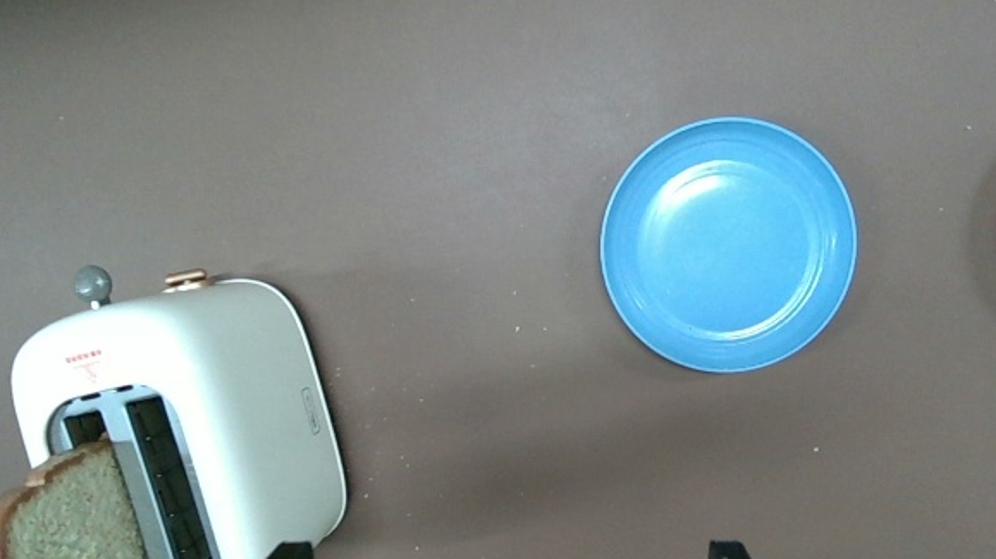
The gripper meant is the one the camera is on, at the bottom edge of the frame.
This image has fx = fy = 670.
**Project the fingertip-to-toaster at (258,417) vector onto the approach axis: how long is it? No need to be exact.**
28 centimeters

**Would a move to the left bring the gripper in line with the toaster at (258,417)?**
yes

